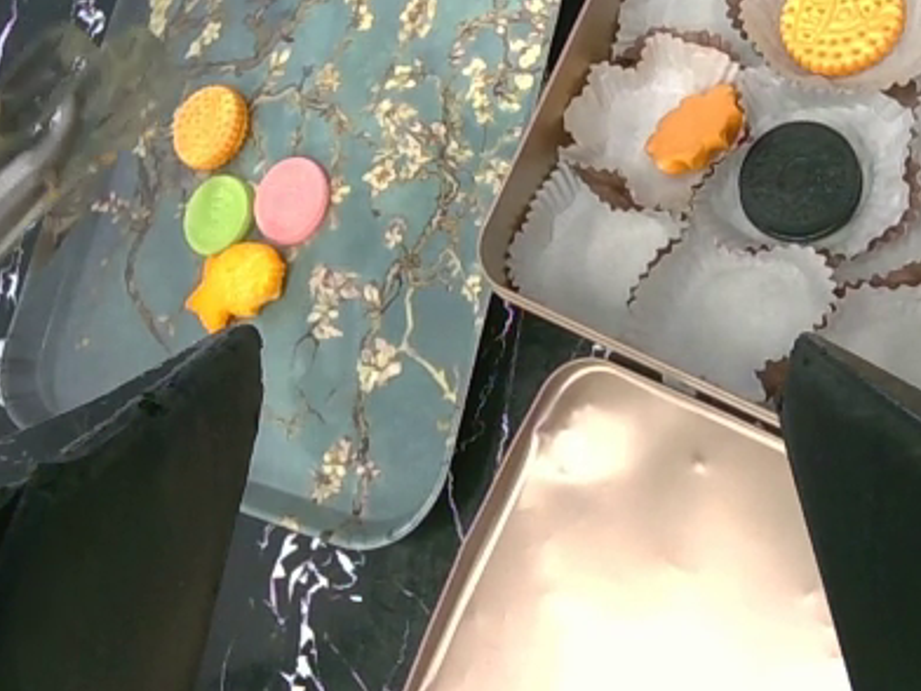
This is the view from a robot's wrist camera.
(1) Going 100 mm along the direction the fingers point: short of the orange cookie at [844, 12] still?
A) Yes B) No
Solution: A)
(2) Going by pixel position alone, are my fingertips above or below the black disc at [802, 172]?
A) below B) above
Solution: A)
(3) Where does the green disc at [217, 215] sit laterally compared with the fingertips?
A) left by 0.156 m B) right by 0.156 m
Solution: A)
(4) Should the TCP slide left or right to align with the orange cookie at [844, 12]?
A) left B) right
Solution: B)
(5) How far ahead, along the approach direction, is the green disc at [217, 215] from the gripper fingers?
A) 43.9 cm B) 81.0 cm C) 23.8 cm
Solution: C)
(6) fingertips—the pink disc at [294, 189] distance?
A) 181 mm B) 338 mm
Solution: B)
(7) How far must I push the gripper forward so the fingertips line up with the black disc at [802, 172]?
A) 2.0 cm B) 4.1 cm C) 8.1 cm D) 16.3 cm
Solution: D)
